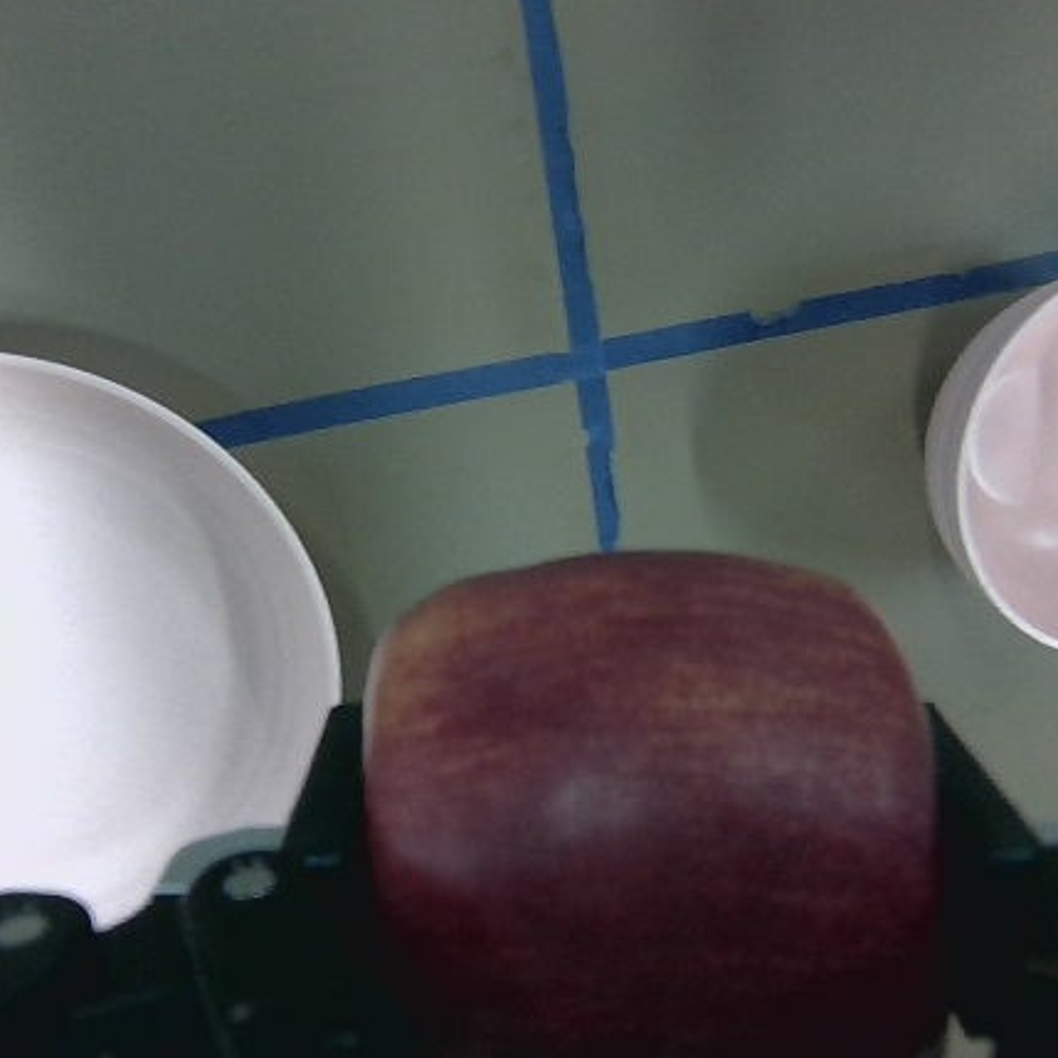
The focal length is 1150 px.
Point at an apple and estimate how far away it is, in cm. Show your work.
Location: (654, 770)
Opposite edges: (368, 813), (933, 813)
Size in the image = 933 - 368 = 565 px
Real size ≈ 6.1 cm
Depth = focal length × real size / size in the image = 1150 × 6.1 / 565 = 12.4 cm
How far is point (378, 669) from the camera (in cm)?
14.0
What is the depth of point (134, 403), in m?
0.30
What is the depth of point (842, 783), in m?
0.12
